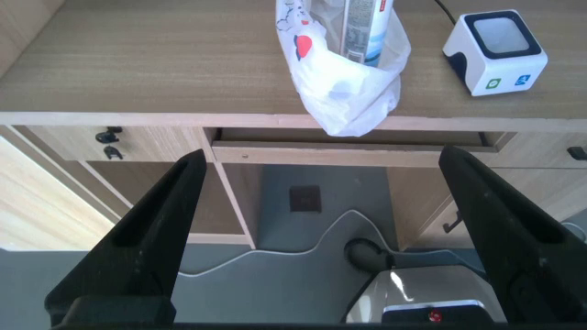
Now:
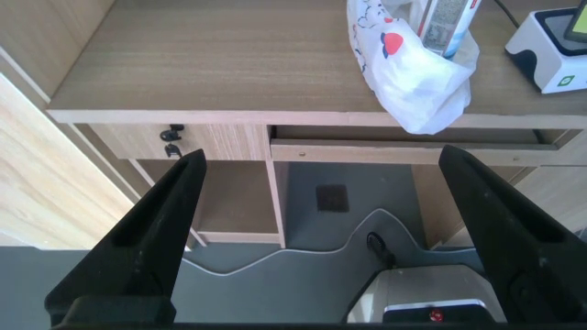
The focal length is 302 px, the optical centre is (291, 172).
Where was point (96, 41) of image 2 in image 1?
[39, 43]
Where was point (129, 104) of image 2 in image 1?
[62, 106]
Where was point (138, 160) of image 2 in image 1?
[88, 162]
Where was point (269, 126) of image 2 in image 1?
[207, 129]
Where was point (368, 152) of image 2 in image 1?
[310, 154]
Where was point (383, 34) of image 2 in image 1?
[296, 36]
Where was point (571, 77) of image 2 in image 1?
[498, 80]
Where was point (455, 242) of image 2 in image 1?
[422, 243]
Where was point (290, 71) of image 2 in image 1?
[225, 74]
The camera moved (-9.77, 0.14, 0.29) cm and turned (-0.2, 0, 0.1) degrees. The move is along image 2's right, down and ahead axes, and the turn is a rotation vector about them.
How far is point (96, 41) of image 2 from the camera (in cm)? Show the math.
Match in image 1: (39, 43)
Lens distortion: small
Without the rotation = (39, 43) rotated by (0.2, 0, -0.1) degrees = (38, 42)
Parallax in x = 38 - 96 = -58 px
Pixels from centre = 38 - 291 = -253 px
Depth = (focal length · move right - pixels from centre · move ahead) / parallax = (302 · (-9.77) - (-253) · 0.29) / (-58) = (-2950.54 - (-73.37)) / (-58) = -2877.17 / (-58) = 49.6 cm
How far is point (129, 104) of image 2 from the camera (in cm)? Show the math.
Match in image 1: (62, 106)
Lens distortion: small
Without the rotation = (62, 106) rotated by (0.2, 0, -0.1) degrees = (62, 105)
Parallax in x = 62 - 129 = -67 px
Pixels from centre = 62 - 291 = -229 px
Depth = (focal length · move right - pixels from centre · move ahead) / parallax = (302 · (-9.77) - (-229) · 0.29) / (-67) = (-2950.54 - (-66.41)) / (-67) = -2884.13 / (-67) = 43.0 cm
